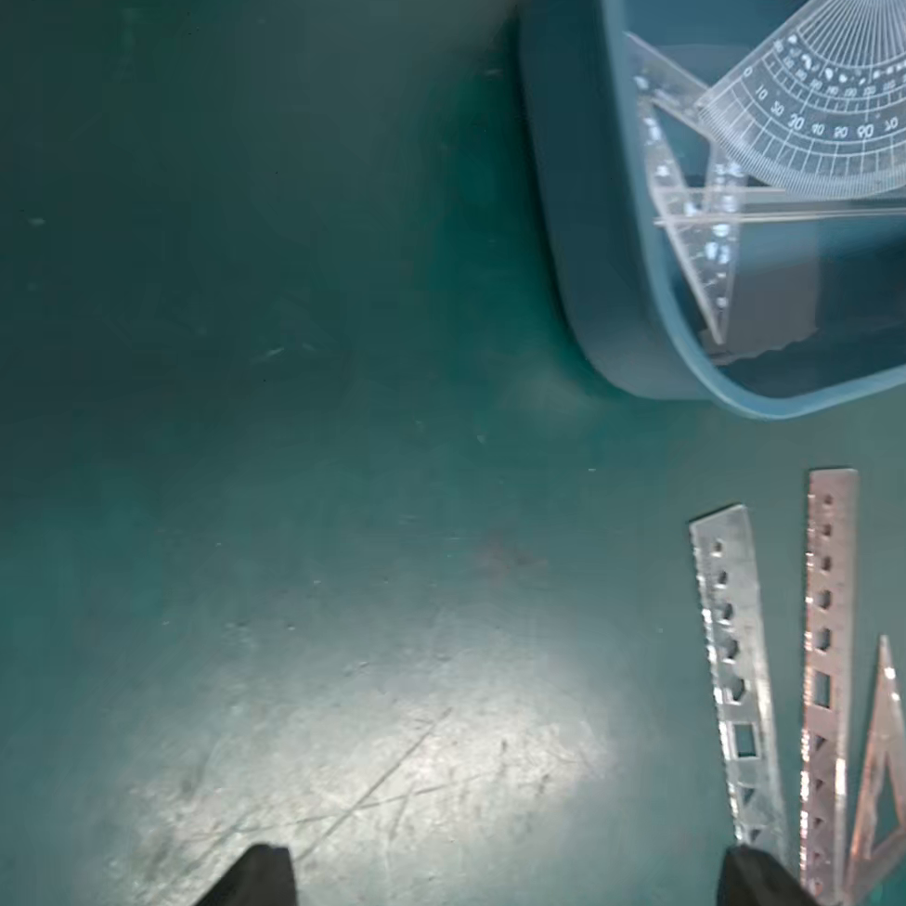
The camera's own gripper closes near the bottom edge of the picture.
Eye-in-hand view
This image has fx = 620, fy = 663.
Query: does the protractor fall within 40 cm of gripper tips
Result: Yep.
